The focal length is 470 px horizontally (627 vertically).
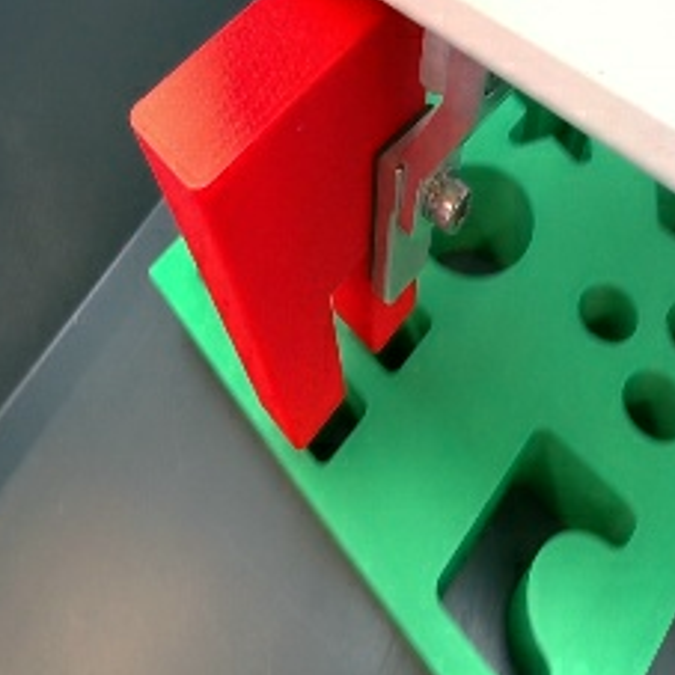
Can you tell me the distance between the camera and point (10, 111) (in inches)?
9.82

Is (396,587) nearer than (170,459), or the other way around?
(396,587)

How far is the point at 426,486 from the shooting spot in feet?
0.549

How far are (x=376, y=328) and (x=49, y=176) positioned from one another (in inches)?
8.60

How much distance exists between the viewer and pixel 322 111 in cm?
9.6

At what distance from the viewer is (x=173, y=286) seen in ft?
0.738

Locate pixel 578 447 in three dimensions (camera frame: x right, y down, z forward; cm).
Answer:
(8.5, 2.9, 16.4)

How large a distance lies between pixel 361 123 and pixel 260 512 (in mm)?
161

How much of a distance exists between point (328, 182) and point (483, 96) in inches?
1.51

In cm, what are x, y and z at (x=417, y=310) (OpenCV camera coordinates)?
(3.5, -0.9, 20.0)

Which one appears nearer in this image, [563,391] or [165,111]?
[165,111]

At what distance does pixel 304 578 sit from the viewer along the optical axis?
210 millimetres

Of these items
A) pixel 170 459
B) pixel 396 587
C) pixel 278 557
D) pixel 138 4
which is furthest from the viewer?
pixel 138 4

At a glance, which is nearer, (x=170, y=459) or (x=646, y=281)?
(x=646, y=281)

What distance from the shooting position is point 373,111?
10.7 centimetres

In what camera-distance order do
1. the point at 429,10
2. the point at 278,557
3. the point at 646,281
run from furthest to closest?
the point at 278,557, the point at 646,281, the point at 429,10

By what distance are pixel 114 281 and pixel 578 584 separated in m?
0.283

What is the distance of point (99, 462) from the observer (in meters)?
0.250

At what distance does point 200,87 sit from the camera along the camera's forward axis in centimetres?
9.5

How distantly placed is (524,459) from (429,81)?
11.8cm

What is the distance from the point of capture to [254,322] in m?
0.119

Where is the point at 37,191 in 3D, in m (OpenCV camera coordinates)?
(-0.174, -0.063, 0.266)

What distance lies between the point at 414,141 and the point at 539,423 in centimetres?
9.9
